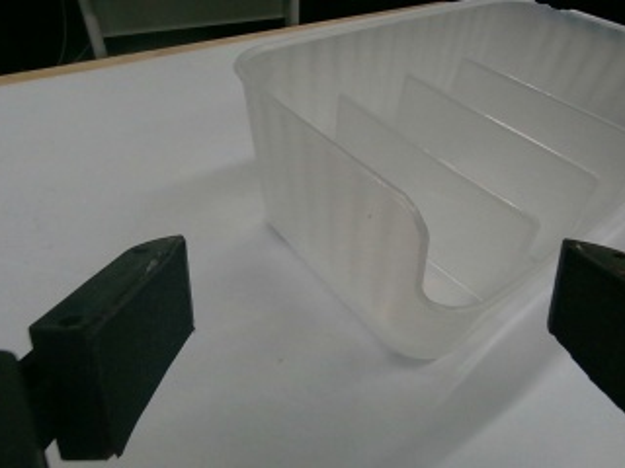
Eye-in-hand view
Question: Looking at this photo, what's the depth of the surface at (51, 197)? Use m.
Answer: 0.254 m

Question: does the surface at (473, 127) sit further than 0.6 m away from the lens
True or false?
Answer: False

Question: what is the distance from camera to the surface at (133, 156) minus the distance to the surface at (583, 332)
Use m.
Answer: 0.204 m

